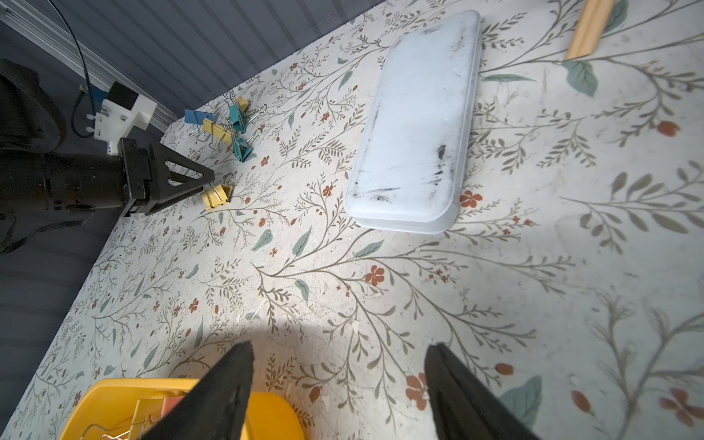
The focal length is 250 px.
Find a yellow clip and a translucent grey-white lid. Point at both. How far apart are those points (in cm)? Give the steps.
Yellow clip: pixel (217, 196), depth: about 36.9 cm
Translucent grey-white lid: pixel (415, 125), depth: about 20.0 cm
Difference across the image: about 24.8 cm
Depth difference = 36.9 - 20.0 = 16.9 cm
Total distance = sqrt(difference across the image^2 + depth difference^2) = sqrt(24.8^2 + 16.9^2) = 30.0 cm
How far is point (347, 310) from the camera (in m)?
0.20
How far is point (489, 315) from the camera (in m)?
0.15
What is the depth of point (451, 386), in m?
0.07
